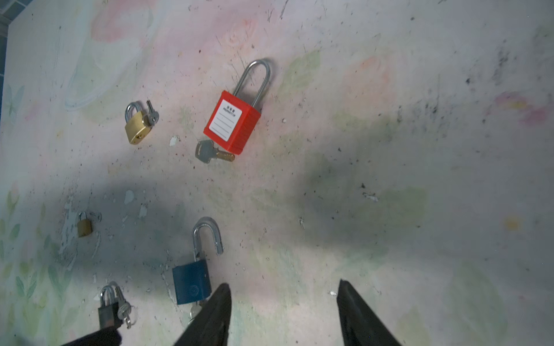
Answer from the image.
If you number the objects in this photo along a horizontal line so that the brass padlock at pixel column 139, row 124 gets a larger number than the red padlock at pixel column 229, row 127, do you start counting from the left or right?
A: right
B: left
A: right
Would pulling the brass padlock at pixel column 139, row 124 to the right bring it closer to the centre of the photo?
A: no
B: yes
B: yes
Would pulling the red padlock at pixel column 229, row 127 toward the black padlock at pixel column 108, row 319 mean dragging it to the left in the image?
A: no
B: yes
B: yes
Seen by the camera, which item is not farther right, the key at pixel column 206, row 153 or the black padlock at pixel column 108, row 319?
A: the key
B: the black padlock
B: the black padlock
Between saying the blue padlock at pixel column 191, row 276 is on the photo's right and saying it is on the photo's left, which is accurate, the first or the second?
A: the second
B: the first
A: the second
